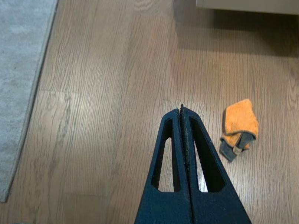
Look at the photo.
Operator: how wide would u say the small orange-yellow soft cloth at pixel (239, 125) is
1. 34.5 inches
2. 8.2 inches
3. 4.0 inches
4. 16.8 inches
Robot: 3. 4.0 inches
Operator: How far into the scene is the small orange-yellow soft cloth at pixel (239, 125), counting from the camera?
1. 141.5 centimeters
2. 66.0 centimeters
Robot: 2. 66.0 centimeters
